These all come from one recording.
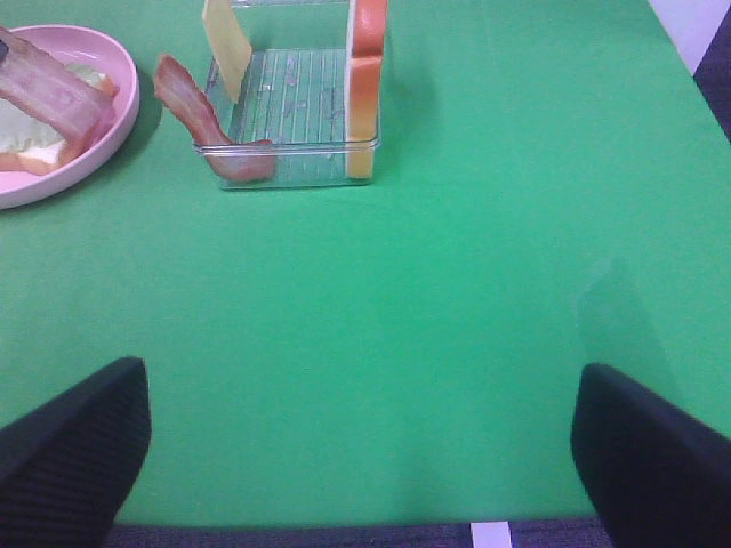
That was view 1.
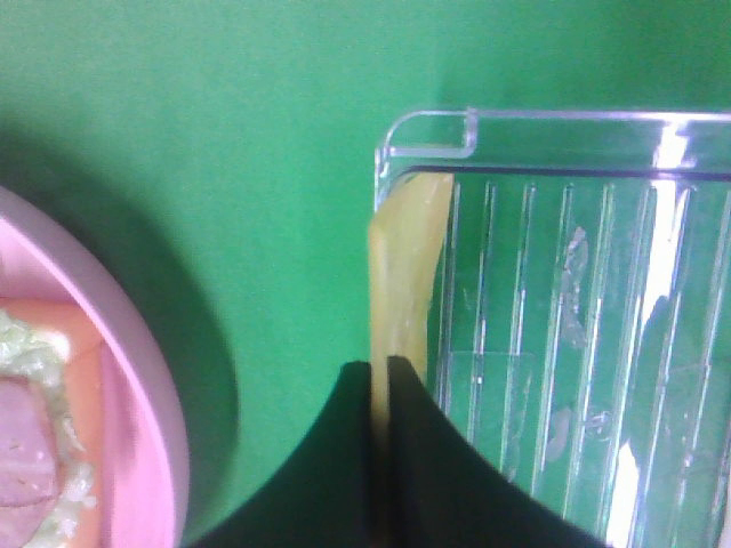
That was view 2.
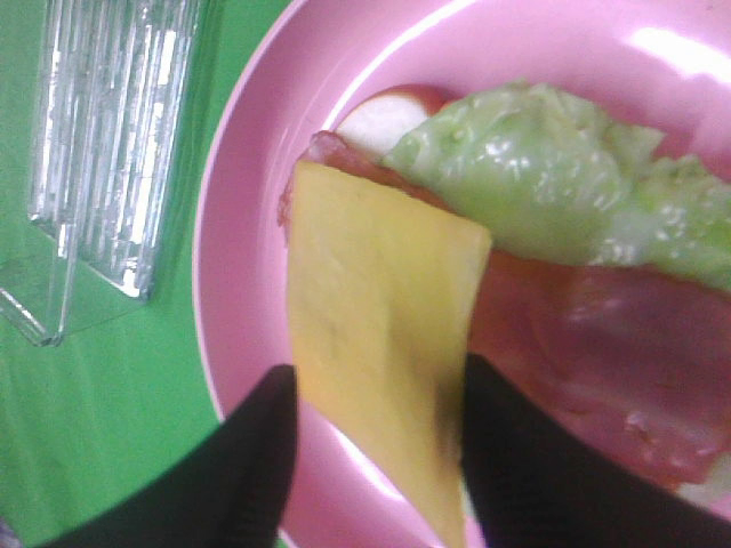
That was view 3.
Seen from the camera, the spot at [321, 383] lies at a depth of 6.8 in.
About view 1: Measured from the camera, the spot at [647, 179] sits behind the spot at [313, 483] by 4.1 in.
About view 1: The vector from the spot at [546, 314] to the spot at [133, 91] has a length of 13.8 in.
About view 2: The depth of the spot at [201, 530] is 8.9 in.
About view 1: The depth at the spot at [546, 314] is 13.9 in.
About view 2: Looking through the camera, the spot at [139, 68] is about 7.2 in away.
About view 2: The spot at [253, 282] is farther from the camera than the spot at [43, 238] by 1.1 in.
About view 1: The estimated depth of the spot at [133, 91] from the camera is 17.9 in.
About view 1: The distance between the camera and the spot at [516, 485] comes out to 11.7 in.
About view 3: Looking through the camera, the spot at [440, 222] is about 4.5 in away.
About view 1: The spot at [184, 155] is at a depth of 17.8 in.
